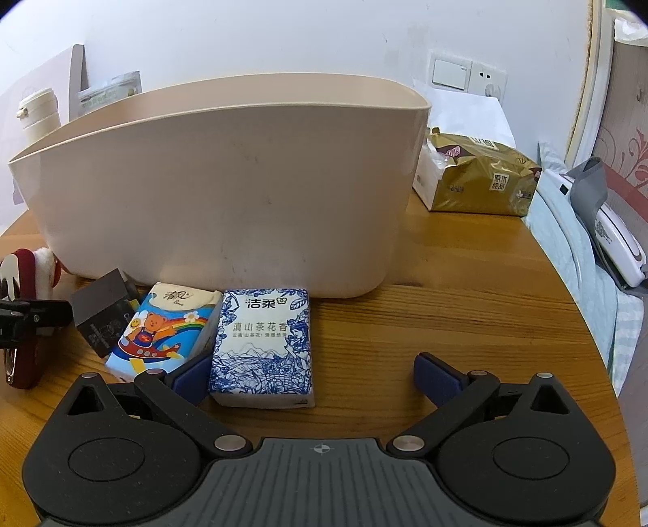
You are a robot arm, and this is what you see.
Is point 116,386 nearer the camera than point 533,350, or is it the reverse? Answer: point 116,386
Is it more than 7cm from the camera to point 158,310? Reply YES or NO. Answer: YES
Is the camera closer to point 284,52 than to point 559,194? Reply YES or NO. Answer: NO
